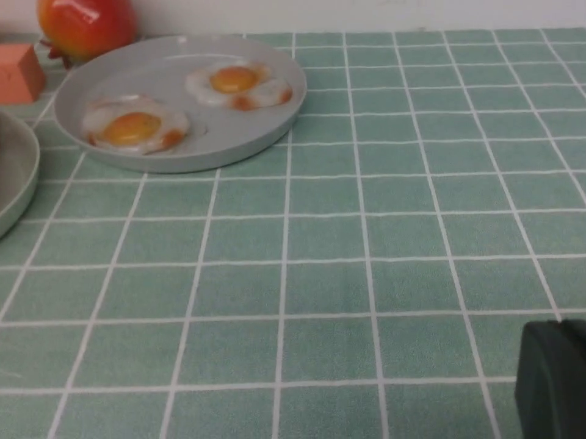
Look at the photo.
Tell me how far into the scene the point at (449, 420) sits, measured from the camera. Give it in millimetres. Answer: I'd say 237 mm.
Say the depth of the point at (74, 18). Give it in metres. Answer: Depth: 0.47 m.
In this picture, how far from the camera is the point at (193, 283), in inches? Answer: The camera is 12 in from the point at (193, 283).
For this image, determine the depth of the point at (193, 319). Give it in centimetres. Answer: Roughly 29 cm.
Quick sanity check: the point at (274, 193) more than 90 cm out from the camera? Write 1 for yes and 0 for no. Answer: 0
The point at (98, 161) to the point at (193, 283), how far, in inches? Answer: ~6 in
